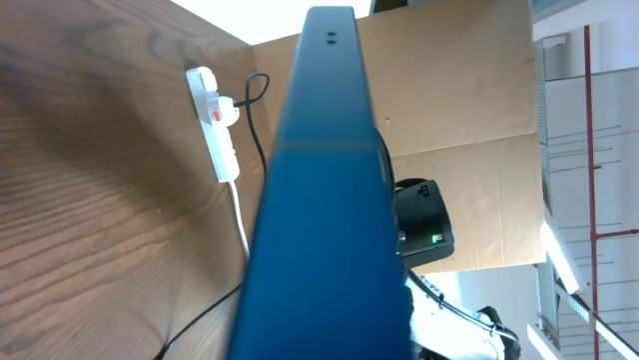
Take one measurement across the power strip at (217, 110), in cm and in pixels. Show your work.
Actual size: about 20.0 cm
Edges: (204, 67), (237, 175)
Apparent size = sqrt((237 - 204)^2 + (175 - 67)^2) = 113 px
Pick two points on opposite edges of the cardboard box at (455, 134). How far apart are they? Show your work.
Actual size: about 41.0 cm
Edges: (386, 142), (536, 126)
Apparent size = sqrt((536 - 386)^2 + (142 - 126)^2) = 151 px
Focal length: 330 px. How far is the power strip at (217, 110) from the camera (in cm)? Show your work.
Distance = focal length * actual size / apparent size = 330 * 20.0 / 113 = 58.4 cm
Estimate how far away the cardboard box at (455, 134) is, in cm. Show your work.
Distance = focal length * actual size / apparent size = 330 * 41.0 / 151 = 89.6 cm
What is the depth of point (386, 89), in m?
0.924
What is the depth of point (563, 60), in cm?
272.1
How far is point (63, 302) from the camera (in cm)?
27.1
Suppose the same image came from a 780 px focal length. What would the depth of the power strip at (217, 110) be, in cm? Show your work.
Distance = focal length * actual size / apparent size = 780 * 20.0 / 113 = 138.1 cm
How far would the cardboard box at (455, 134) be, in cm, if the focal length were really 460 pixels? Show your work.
Distance = focal length * actual size / apparent size = 460 * 41.0 / 151 = 124.9 cm
